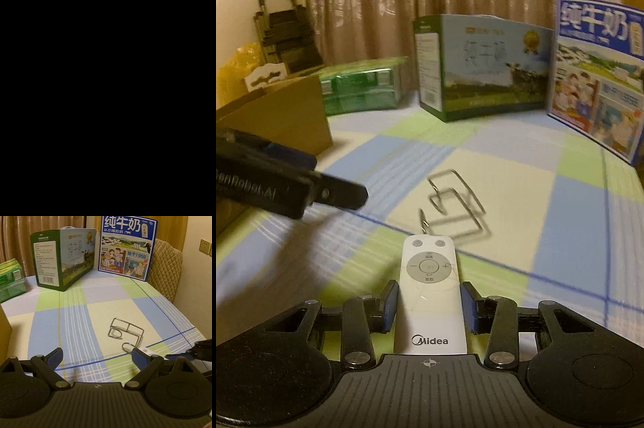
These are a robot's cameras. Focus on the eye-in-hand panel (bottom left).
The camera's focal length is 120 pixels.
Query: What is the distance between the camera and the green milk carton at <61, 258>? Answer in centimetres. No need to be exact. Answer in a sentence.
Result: Relative to the camera, the green milk carton at <61, 258> sits at a depth of 30 centimeters.
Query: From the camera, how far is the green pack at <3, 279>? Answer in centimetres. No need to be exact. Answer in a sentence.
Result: The camera is separated from the green pack at <3, 279> by 26 centimeters.
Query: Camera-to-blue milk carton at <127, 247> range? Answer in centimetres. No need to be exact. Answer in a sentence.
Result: The depth at the blue milk carton at <127, 247> is 42 centimeters.
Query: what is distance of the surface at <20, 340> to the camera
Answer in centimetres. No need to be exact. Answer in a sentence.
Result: The camera is separated from the surface at <20, 340> by 22 centimeters.
